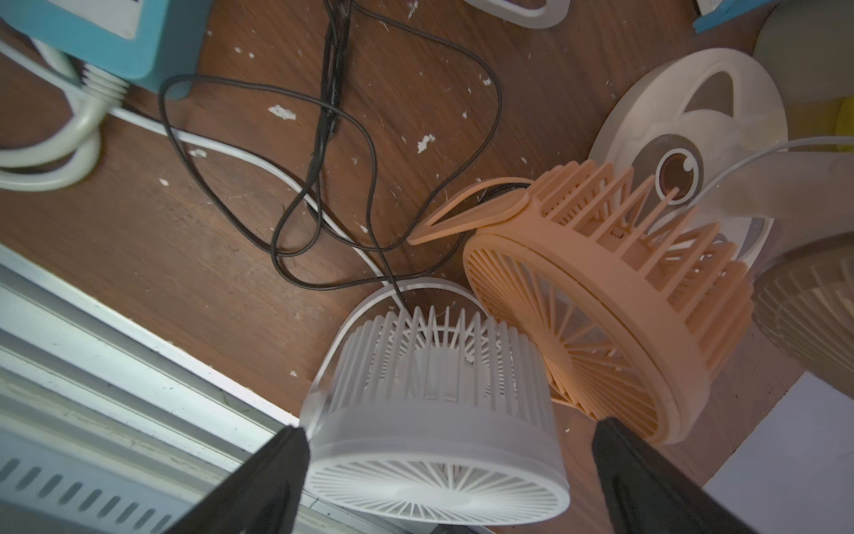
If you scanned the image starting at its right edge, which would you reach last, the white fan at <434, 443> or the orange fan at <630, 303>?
the white fan
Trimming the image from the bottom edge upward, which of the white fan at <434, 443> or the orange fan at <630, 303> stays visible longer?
the orange fan
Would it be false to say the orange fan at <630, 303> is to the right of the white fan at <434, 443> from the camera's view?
no
